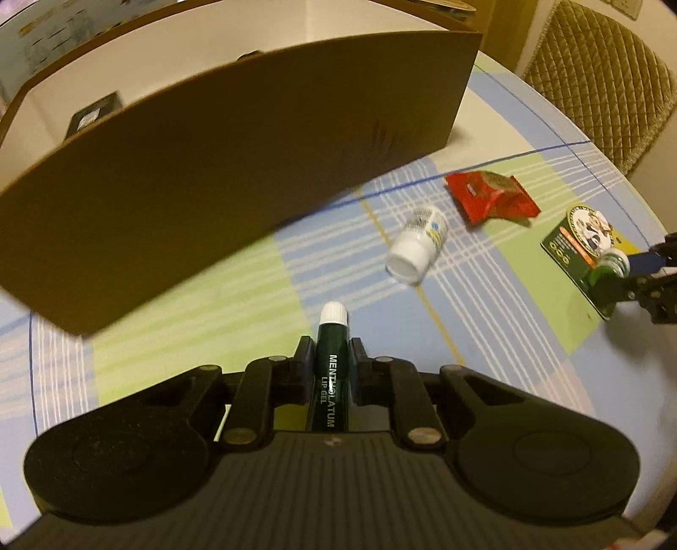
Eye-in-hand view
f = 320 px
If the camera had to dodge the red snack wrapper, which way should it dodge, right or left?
left

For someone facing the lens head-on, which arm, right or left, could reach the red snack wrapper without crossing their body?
left

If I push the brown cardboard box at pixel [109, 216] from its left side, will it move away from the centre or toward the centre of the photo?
toward the centre

